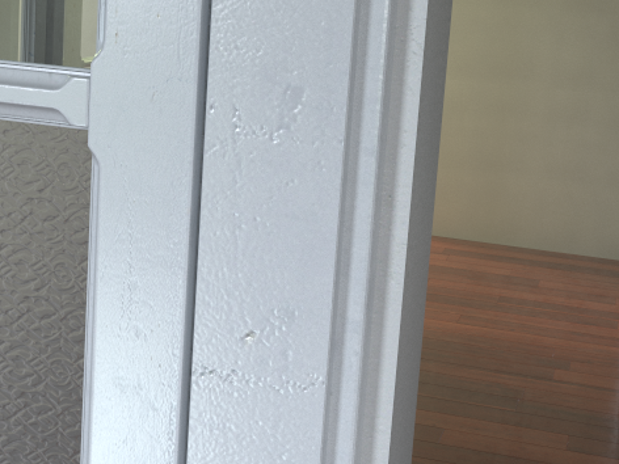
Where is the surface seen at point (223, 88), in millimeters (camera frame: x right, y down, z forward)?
(-55, -92, 739)

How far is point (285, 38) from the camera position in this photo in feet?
2.36

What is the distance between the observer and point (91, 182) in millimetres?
809

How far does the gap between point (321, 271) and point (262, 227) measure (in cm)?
5

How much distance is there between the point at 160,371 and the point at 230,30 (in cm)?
24

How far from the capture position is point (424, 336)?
5.40 metres

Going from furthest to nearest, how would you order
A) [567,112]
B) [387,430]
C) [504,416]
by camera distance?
[567,112] > [504,416] > [387,430]

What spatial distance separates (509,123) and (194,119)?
6.45 metres

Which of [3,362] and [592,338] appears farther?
[592,338]

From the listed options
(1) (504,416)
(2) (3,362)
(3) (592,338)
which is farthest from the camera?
(3) (592,338)

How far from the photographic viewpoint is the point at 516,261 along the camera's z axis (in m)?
6.85

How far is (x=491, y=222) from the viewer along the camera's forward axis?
722 centimetres

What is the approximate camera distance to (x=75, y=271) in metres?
0.83

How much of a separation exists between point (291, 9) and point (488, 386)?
167 inches

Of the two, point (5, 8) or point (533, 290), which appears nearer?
point (5, 8)

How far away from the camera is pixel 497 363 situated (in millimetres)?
5102

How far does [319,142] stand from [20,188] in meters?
0.23

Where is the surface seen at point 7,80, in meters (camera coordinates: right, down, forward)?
(-0.21, -0.10, 0.80)

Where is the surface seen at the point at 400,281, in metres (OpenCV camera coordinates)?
(0.06, 0.03, 0.77)

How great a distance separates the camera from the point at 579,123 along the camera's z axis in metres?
6.94

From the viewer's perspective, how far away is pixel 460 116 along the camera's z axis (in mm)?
7130

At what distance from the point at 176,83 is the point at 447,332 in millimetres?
4809

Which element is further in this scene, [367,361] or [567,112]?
[567,112]
